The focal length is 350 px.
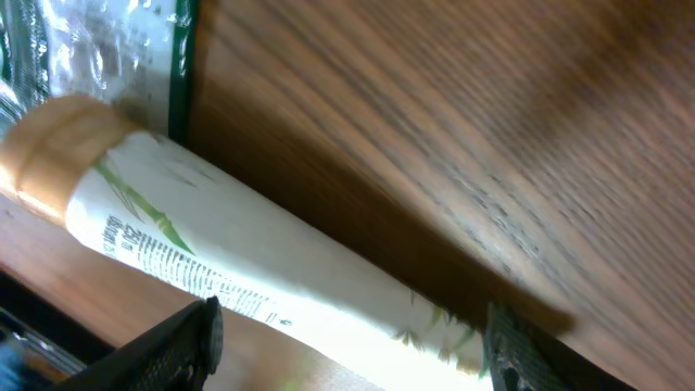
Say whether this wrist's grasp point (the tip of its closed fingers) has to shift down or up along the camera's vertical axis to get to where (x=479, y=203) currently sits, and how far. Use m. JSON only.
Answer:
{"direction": "up", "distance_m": 0.032}

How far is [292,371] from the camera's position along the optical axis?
0.720ft

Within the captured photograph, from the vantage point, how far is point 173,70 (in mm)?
124

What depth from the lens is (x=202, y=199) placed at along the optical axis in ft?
0.397

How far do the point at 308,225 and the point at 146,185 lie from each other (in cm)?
5.8

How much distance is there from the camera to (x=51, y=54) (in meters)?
0.131

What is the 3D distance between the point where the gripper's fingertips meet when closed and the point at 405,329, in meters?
0.042

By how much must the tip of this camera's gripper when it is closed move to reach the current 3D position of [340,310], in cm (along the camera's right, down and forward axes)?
(-0.1, 0.6, 2.9)

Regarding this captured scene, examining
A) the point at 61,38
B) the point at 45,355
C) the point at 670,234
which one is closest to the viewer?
the point at 670,234

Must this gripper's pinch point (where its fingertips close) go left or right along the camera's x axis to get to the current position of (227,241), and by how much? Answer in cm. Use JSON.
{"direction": "left", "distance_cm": 3.9}

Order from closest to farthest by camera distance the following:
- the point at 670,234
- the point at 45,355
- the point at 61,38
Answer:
the point at 670,234 → the point at 61,38 → the point at 45,355

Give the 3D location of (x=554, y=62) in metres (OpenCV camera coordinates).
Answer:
(0.055, -0.034, 0.091)

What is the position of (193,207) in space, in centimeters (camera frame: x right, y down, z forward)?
(-5.1, 0.5, 11.9)

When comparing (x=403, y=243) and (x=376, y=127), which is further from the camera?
(x=403, y=243)

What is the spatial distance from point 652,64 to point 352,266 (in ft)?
0.337

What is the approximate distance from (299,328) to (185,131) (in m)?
0.090

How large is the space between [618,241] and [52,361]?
1.493ft

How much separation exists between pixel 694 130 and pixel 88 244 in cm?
18.4

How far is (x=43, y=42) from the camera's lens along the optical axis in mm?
128

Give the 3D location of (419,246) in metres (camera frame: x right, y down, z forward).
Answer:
(0.029, 0.020, 0.136)

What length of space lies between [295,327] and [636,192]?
11.7 centimetres

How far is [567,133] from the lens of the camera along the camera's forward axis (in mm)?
99

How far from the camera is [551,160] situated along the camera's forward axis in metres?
0.104

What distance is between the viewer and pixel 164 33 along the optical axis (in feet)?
0.377

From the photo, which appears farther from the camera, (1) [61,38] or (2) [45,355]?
(2) [45,355]

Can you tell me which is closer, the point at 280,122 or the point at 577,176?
the point at 577,176

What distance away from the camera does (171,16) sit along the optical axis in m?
0.112
